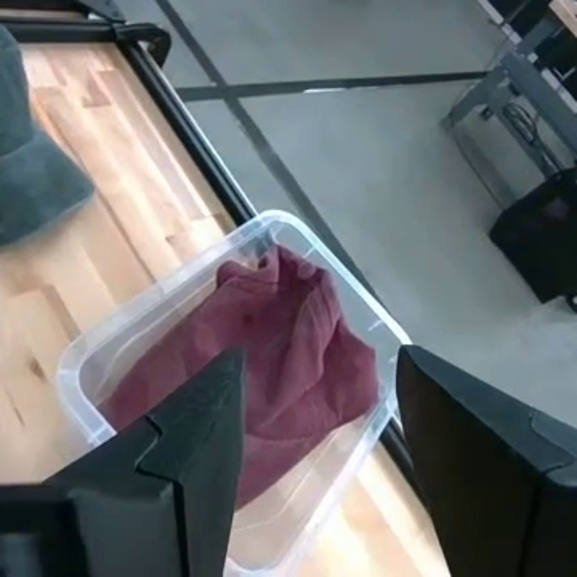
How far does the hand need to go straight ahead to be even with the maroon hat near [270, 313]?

approx. 28.1 centimeters

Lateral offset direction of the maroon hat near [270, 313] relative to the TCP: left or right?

left

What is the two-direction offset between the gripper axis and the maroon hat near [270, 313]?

left 2.1 centimeters and down 11.0 centimeters

